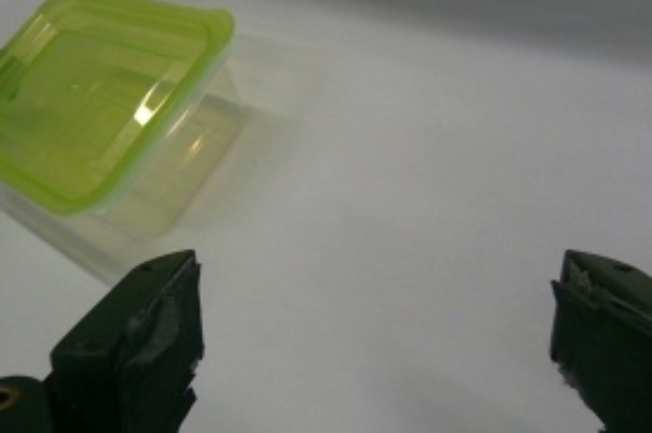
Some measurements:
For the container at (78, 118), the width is 12 centimeters.
